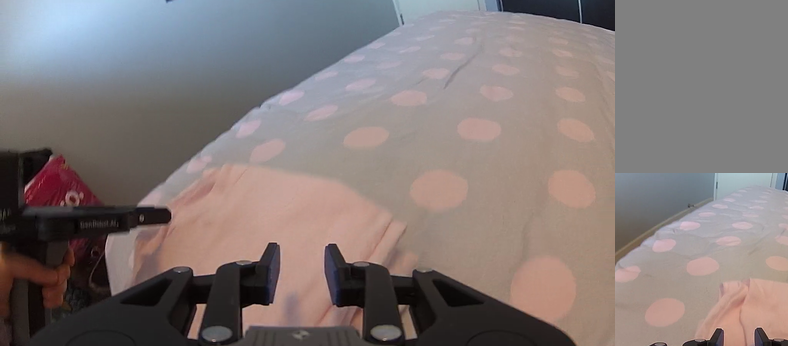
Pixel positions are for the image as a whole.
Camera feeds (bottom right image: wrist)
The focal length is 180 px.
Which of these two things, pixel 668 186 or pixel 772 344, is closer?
pixel 772 344

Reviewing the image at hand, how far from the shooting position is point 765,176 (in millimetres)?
2187

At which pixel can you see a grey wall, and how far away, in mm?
[616, 198], 1237 mm

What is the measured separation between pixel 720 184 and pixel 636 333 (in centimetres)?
259.7

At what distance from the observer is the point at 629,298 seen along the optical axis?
378mm

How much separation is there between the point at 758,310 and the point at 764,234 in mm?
459

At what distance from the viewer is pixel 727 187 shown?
2.532 meters

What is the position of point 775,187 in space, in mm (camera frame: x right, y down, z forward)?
(928, -992, 2196)

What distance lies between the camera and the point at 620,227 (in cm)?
137.2

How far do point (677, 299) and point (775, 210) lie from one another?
0.738 metres

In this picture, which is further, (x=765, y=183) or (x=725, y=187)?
(x=725, y=187)

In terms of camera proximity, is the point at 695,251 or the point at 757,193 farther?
the point at 757,193

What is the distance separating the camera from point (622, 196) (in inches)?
50.68

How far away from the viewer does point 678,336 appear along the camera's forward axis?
29.3cm

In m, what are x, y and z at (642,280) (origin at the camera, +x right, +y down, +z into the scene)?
(-0.143, 0.045, 0.428)

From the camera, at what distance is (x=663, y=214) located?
71.36 inches

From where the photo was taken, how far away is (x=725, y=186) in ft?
8.315

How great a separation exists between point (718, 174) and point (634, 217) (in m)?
1.546
